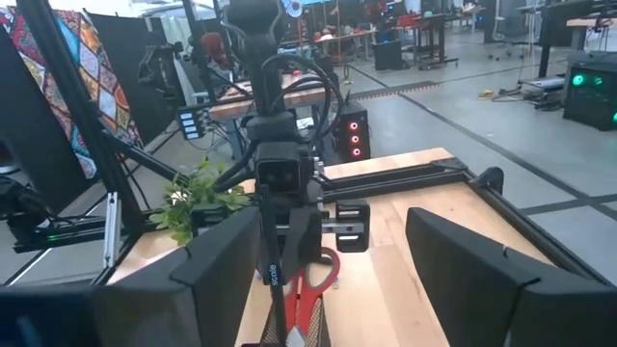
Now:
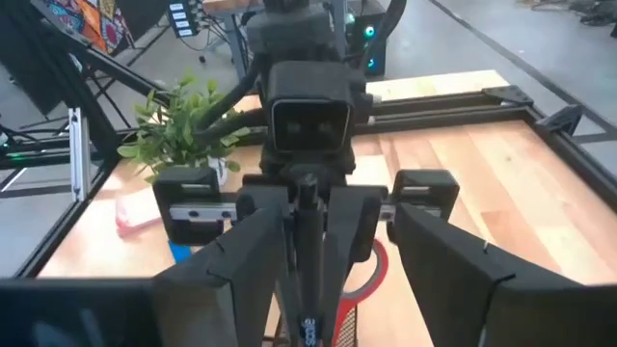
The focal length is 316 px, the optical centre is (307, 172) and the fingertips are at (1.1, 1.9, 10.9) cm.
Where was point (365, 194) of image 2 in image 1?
[311, 211]
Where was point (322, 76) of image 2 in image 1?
[283, 148]
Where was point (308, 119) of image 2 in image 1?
[277, 172]
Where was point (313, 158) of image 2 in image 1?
[282, 196]
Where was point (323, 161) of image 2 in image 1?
[288, 197]
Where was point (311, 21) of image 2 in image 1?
[284, 120]
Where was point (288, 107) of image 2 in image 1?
[266, 165]
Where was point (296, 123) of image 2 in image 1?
[271, 175]
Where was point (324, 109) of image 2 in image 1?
[285, 165]
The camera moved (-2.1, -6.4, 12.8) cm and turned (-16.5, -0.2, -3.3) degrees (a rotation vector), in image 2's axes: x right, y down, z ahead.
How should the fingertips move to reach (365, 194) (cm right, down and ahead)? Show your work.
Same point in image 1: (311, 211)
Lens distortion: small
Without the rotation = (311, 211) rotated by (16.5, 0.2, 3.3) degrees = (313, 120)
Disparity in y = 120 - 194 = -74 px
Pixels from centre = 120 - 172 = -52 px
Depth = (focal length · move down - pixels from centre · move ahead) / disparity = (316 · (-6.4) - (-52) · 12.8) / (-74) = (-2022.4 - (-665.6)) / (-74) = -1356.8 / (-74) = 18.3 cm
Right of the camera = (x - centre x) · depth / focal length = (365 - 307) · 18.3 / 316 = 3.4 cm
Down from the camera = (y - centre y) · depth / focal length = (194 - 172) · 18.3 / 316 = 1.3 cm
Offset = (right, down, depth) - fingertips = (3.4, 1.3, 18.3) - (1.1, 1.9, 10.9) = (2.3, -0.6, 7.4) cm
Between the fingers? no
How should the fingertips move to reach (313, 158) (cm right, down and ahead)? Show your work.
Same point in image 1: (282, 196)
Lens distortion: small
Without the rotation = (282, 196) rotated by (16.5, 0.2, 3.3) degrees = (284, 102)
Disparity in y = 102 - 158 = -56 px
Pixels from centre = 102 - 172 = -70 px
Depth = (focal length · move down - pixels from centre · move ahead) / disparity = (316 · (-6.4) - (-70) · 12.8) / (-56) = (-2022.4 - (-896)) / (-56) = -1126.4 / (-56) = 20.1 cm
Right of the camera = (x - centre x) · depth / focal length = (313 - 307) · 20.1 / 316 = 0.4 cm
Down from the camera = (y - centre y) · depth / focal length = (158 - 172) · 20.1 / 316 = -0.9 cm
Offset = (right, down, depth) - fingertips = (0.4, -0.9, 20.1) - (1.1, 1.9, 10.9) = (-0.7, -2.8, 9.2) cm
Between the fingers? no
